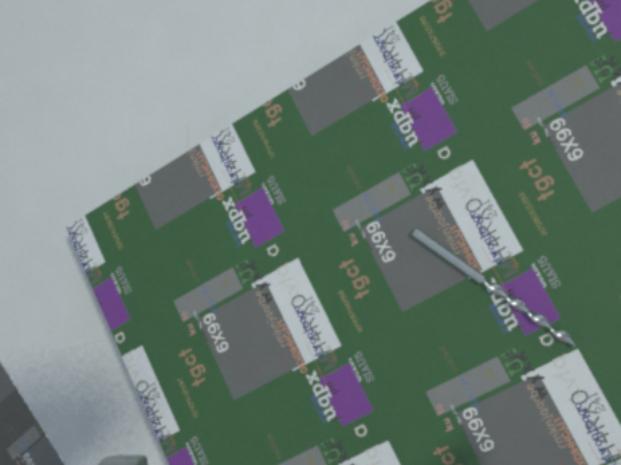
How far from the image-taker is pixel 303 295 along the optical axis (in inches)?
9.51

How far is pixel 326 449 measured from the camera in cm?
23.6

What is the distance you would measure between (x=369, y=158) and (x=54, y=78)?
5.65 inches

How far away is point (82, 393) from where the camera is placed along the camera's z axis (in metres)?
0.288

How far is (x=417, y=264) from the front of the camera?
0.753 feet

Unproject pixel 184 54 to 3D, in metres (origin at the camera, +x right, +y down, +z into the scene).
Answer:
(-0.048, -0.069, 0.281)

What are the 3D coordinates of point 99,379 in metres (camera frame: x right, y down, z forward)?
(-0.081, 0.057, 0.286)

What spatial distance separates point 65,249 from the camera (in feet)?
0.965

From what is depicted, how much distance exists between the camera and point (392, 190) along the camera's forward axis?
233 millimetres

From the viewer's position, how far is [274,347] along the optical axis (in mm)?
244

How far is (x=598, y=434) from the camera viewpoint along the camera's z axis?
210 mm
